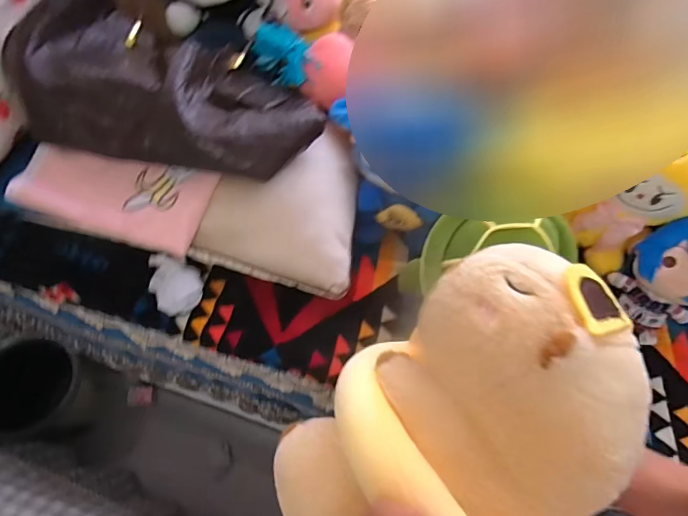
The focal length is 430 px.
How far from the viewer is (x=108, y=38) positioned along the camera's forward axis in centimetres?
58.0

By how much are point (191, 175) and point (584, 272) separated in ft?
1.47

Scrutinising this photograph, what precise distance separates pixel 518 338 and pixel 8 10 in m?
0.70

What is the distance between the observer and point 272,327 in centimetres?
56.6

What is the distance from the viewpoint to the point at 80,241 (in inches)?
23.29

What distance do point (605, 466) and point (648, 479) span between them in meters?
0.11

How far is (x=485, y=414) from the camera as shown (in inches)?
10.28

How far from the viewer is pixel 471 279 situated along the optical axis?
28.8cm

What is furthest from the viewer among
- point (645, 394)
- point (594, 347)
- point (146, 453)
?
point (146, 453)

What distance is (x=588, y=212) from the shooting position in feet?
2.02

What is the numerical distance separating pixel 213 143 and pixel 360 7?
1.052 ft

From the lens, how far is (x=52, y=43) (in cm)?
52.6

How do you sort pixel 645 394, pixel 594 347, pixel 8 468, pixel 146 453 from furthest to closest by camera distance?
pixel 146 453 → pixel 8 468 → pixel 645 394 → pixel 594 347

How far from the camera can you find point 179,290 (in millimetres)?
561

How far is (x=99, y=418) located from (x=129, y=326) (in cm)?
66.0

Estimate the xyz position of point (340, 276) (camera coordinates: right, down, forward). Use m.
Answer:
(-0.007, 0.025, 0.559)

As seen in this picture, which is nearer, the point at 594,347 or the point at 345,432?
the point at 594,347

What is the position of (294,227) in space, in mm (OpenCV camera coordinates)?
(-66, -38, 557)

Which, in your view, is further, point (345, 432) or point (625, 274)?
point (625, 274)

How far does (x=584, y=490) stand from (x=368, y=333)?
338 millimetres

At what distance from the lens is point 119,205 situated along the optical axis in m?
0.54

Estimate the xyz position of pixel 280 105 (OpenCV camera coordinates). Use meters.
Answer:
(-0.084, -0.197, 0.565)
